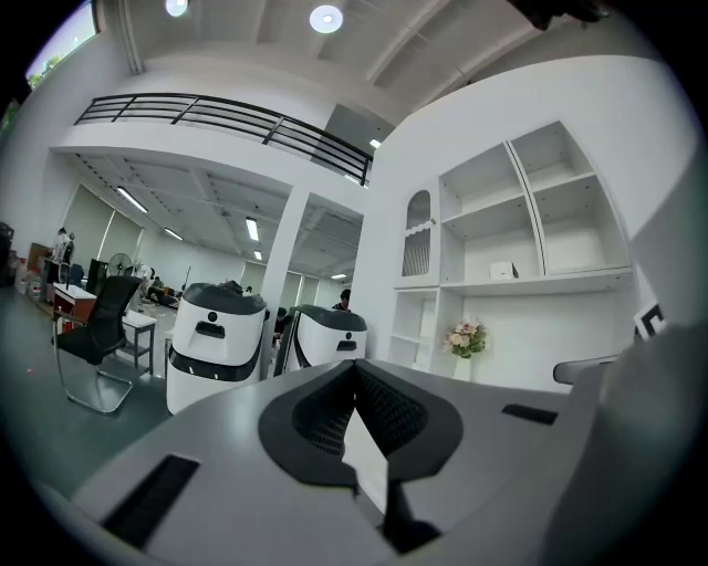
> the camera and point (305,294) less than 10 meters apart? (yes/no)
Yes
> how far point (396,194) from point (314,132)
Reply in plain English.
My estimate is 1.93 meters.
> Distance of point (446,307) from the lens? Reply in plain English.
It's 0.69 meters away.
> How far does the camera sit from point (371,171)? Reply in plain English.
I'd say 2.54 meters.
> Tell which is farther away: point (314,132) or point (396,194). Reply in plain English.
Point (314,132) is further away.
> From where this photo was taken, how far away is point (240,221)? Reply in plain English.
3.00 meters or so.
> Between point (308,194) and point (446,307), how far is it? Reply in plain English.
Just about 1.86 meters.
